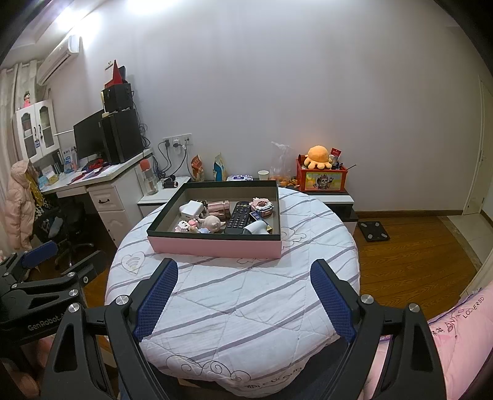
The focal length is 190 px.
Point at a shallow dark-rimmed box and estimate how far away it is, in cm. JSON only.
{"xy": [163, 238], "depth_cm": 36.9}
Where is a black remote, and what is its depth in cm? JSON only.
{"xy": [240, 217], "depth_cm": 45.3}
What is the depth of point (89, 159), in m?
1.402
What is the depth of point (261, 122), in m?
1.208
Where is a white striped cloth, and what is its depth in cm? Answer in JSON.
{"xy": [243, 324], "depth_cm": 24.6}
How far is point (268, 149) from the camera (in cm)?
130.6
